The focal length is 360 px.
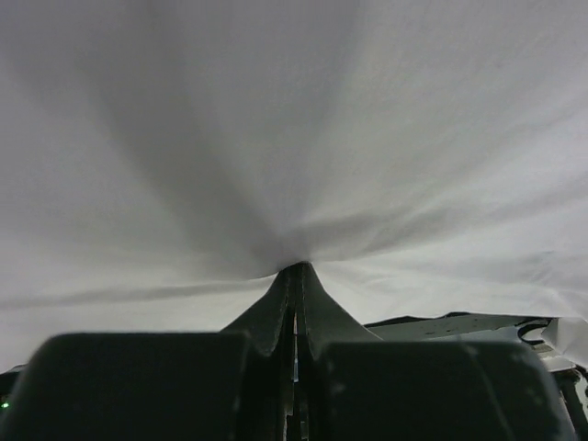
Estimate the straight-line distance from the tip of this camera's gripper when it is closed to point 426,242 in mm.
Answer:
56

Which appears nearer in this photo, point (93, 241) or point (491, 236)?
point (93, 241)

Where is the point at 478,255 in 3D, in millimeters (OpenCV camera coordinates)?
(85, 16, 170)

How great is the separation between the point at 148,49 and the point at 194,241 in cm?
7.2

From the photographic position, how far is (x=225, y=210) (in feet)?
0.359

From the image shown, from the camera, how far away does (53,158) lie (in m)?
0.081

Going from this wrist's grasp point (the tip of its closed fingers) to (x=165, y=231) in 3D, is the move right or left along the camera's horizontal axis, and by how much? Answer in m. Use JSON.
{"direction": "left", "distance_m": 0.041}

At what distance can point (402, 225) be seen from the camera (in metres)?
0.134

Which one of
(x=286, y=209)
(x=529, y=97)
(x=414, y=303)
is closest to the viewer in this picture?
(x=529, y=97)

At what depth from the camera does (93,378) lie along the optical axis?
0.103 feet

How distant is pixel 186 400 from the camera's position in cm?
3.0

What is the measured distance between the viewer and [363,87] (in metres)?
0.075

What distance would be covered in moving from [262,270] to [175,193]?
6.4 centimetres

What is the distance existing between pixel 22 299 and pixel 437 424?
0.542 feet

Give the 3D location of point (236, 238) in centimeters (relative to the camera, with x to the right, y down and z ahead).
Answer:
(-2.2, 0.6, 12.6)

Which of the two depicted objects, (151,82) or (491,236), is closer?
(151,82)

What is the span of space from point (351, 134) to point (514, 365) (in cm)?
6.5

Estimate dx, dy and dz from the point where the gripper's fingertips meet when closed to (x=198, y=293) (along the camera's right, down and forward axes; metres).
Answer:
(-0.044, 0.014, 0.015)

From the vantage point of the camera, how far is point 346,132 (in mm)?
87

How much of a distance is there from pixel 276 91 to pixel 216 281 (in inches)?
4.10

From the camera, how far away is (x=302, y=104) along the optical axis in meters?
0.077

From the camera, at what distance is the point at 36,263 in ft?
0.390

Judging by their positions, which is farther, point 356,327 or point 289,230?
point 289,230

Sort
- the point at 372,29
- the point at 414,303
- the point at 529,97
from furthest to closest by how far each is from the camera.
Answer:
1. the point at 414,303
2. the point at 529,97
3. the point at 372,29

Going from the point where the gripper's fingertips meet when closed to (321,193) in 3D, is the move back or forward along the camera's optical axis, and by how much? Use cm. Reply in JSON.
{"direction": "back", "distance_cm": 4.1}

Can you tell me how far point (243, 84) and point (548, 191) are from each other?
4.51 inches

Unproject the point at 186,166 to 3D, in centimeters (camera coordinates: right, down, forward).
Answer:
(-2.8, -1.4, 9.0)
